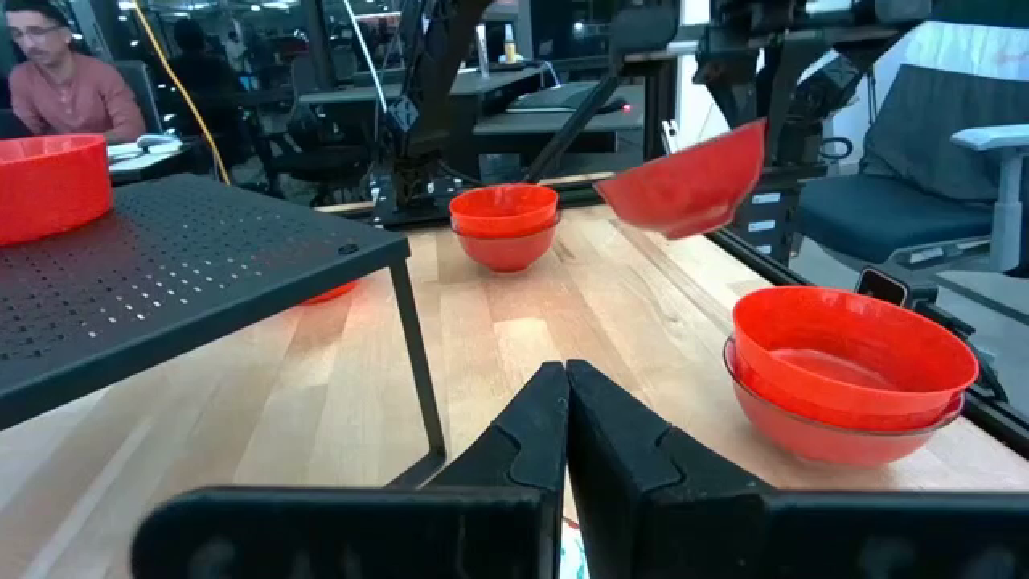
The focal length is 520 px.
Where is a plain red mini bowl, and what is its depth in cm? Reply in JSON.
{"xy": [677, 195], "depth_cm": 34.0}
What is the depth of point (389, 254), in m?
0.257
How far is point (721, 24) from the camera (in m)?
0.330
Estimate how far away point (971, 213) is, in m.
1.488
